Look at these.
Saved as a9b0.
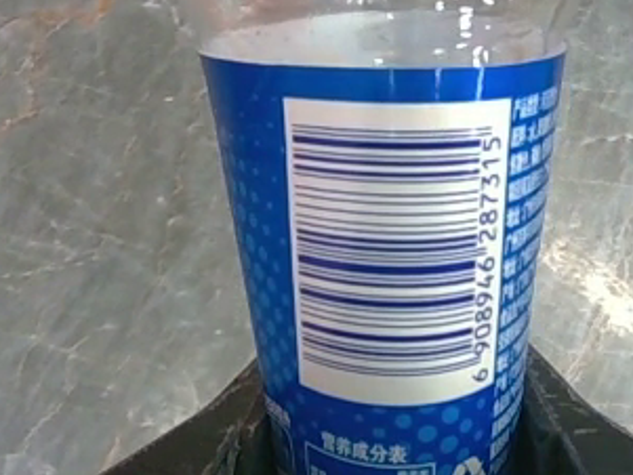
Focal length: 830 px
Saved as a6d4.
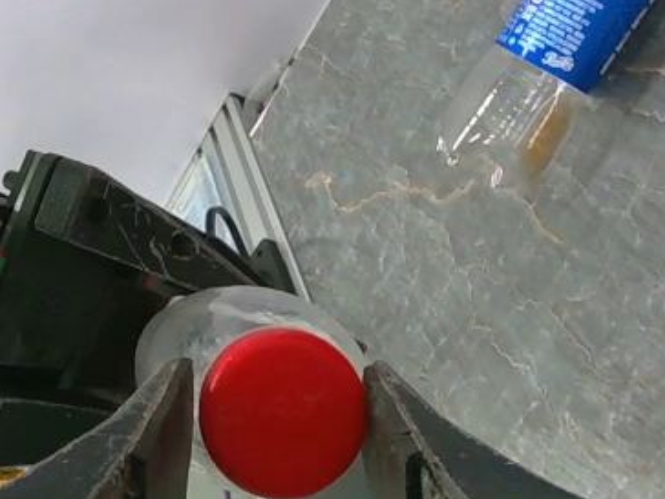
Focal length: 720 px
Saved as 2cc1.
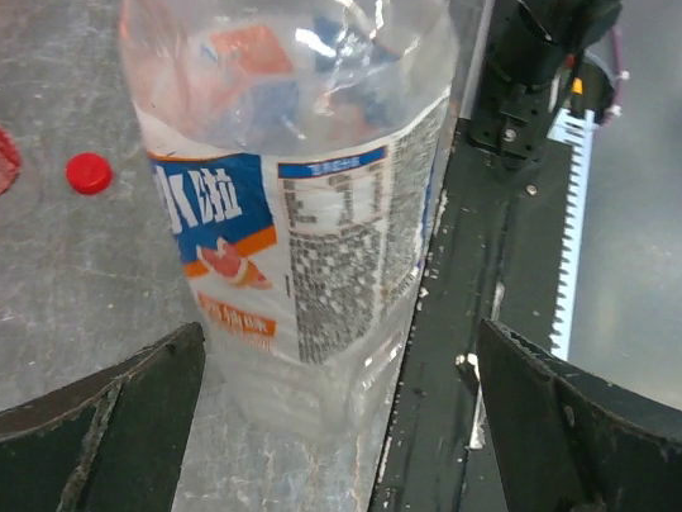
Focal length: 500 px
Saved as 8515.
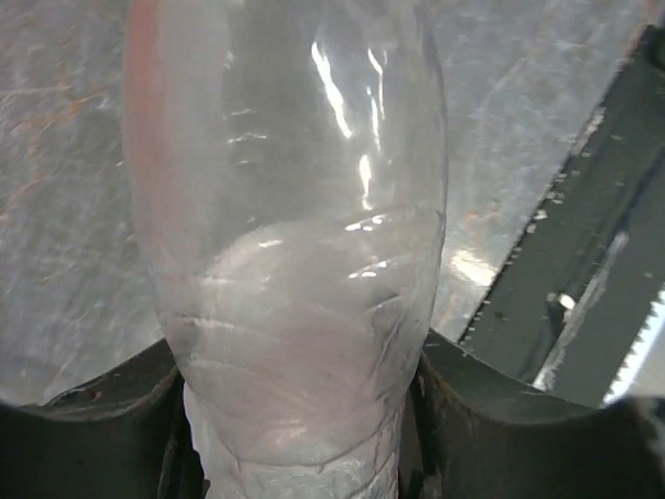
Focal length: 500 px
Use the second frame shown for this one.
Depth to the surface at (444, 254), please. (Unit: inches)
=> 17.8 inches
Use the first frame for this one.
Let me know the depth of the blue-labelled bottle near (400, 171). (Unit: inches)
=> 3.2 inches
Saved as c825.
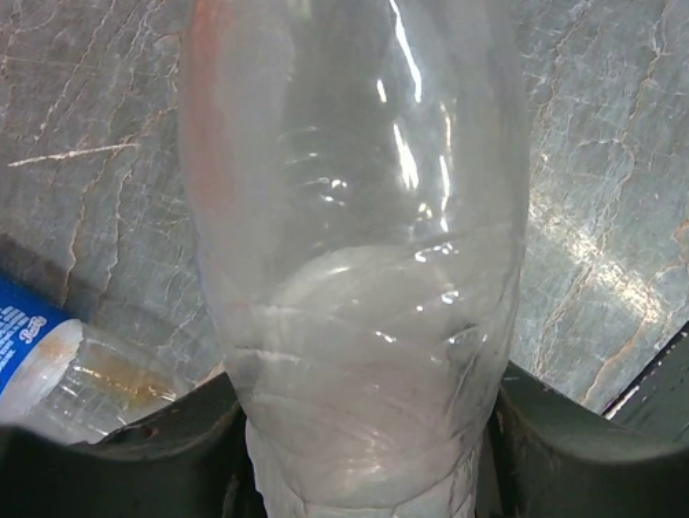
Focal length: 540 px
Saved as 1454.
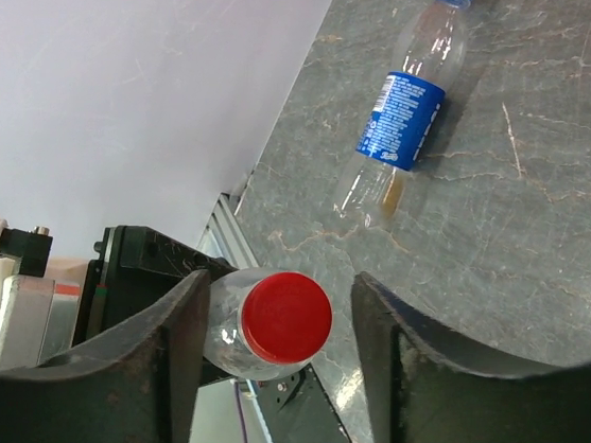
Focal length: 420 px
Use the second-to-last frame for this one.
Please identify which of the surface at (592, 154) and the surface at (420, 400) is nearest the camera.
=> The surface at (420, 400)
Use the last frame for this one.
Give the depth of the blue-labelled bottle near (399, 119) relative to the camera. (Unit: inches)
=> 14.4 inches
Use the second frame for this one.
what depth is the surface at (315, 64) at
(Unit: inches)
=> 25.0 inches
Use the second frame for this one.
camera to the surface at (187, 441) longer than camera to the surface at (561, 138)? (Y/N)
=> N
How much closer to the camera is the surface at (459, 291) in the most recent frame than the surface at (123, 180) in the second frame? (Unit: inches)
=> 17.6 inches
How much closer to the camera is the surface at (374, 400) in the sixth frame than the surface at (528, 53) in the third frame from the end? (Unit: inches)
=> 9.8 inches
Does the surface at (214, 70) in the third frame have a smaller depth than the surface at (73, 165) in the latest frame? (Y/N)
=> Y
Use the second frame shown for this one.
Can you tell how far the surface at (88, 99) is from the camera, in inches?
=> 28.1 inches
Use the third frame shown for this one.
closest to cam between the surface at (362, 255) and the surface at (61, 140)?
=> The surface at (362, 255)
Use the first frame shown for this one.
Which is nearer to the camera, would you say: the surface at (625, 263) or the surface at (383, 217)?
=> The surface at (383, 217)
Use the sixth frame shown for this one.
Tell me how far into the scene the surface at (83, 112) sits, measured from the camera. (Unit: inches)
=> 24.1 inches
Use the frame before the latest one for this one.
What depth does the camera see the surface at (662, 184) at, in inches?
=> 11.1 inches
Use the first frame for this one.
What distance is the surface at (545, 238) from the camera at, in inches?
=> 12.9 inches
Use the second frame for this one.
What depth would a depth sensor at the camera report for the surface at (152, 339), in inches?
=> 8.3 inches
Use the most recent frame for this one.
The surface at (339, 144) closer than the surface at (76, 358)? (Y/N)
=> N
